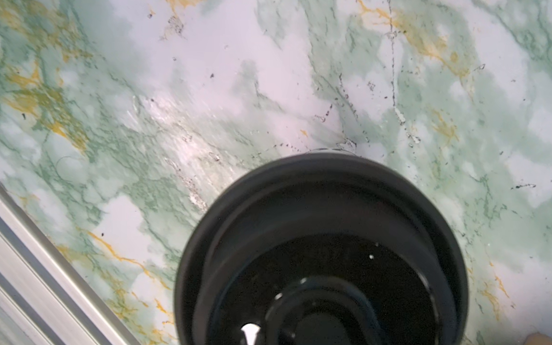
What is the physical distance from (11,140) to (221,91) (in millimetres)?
142

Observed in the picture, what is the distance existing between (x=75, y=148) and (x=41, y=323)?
130mm

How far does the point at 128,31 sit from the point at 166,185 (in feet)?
0.29

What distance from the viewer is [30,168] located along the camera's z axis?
236 millimetres

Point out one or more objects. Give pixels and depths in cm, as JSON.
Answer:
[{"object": "black sip lid", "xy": [320, 297], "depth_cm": 7.9}]

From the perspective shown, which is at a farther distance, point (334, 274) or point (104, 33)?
point (104, 33)

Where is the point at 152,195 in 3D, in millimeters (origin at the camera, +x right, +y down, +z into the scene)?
(-78, 14, 225)

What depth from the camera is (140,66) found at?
8.22 inches

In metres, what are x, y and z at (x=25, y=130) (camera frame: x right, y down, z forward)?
(-0.156, -0.025, 0.231)

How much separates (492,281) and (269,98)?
18.4 cm

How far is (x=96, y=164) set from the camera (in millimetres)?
228

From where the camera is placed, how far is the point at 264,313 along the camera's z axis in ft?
0.27

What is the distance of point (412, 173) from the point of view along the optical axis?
0.625 feet

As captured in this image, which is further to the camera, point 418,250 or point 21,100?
point 21,100

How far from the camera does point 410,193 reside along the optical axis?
89 mm

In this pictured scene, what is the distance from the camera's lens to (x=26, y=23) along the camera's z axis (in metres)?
0.22

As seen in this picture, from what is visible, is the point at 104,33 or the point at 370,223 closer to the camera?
the point at 370,223

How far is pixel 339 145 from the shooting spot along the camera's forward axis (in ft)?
0.64
